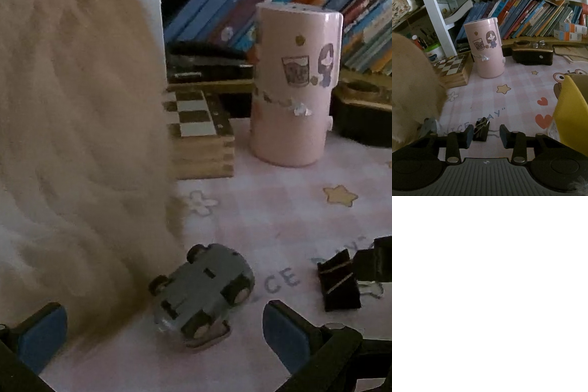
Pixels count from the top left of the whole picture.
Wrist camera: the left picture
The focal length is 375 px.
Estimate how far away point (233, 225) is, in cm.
31.4
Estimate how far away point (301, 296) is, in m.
0.249
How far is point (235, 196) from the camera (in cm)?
34.5
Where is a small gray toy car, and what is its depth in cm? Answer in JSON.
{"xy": [203, 290], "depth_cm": 20.7}
